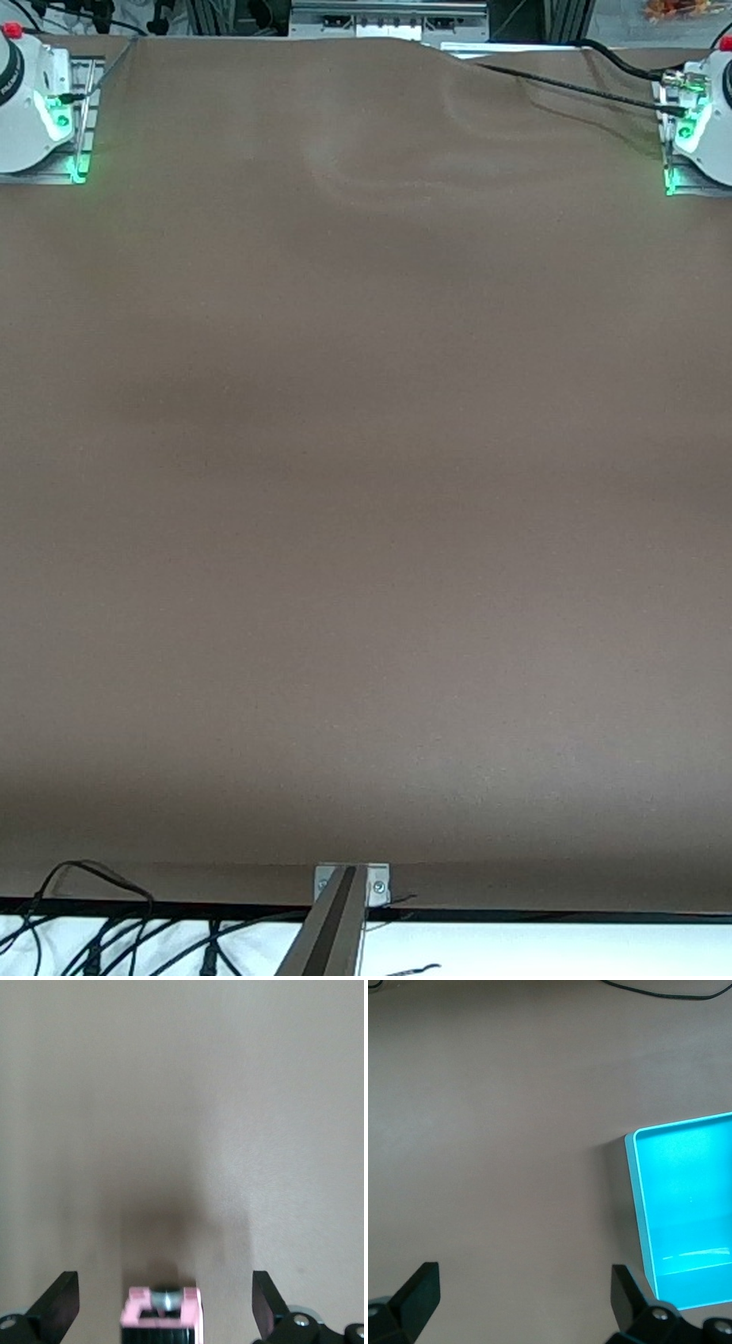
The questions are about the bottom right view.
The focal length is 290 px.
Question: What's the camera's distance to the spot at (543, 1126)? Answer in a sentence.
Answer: The spot at (543, 1126) is at a depth of 22.6 inches.

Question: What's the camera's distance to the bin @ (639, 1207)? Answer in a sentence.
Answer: The bin @ (639, 1207) is at a depth of 21.2 inches.

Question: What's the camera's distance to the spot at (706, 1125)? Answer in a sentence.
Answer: The spot at (706, 1125) is at a depth of 22.5 inches.

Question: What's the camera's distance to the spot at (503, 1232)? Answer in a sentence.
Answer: The spot at (503, 1232) is at a depth of 23.5 inches.

